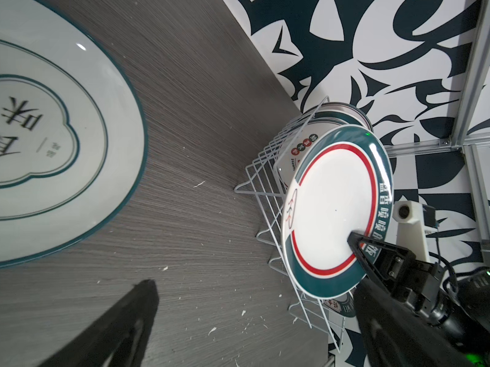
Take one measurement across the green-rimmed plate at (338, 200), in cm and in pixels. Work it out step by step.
Real span ≈ 19.5 cm
Edge pixels: (312, 296), (361, 127)
Span in the image = √((361 − 312)² + (296 − 127)²) = 176 px
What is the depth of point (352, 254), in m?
0.300
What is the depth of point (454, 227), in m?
0.678
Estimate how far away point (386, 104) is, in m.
0.632
